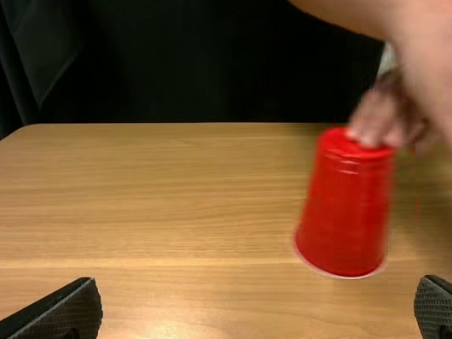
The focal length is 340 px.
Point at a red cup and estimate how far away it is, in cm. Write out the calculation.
Position in the image: (341, 230)
Edge pixels: (308, 194), (387, 214)
Size in pixels = sqrt((387 - 308)^2 + (214 - 194)^2) = 81 px
True size: about 7.0 cm
Distance = focal length * true size / size in pixels = 340 * 7.0 / 81 = 29.4 cm
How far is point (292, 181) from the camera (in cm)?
44.2
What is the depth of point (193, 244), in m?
0.34
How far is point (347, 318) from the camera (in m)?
0.27
